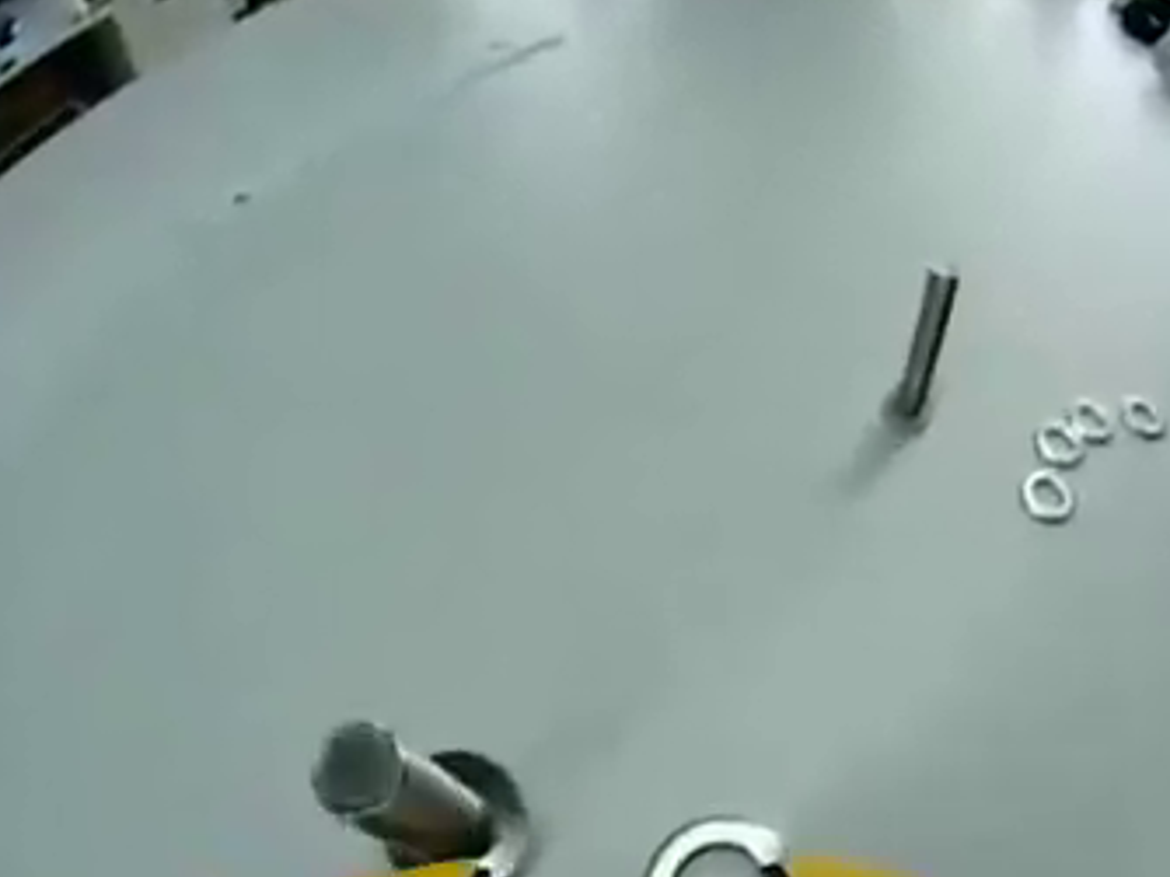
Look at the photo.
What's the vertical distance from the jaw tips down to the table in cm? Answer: 5.3 centimetres.
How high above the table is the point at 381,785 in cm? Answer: 6.6 centimetres.
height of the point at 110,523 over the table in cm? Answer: 0.0 centimetres.
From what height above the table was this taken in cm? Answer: 18.4 centimetres.
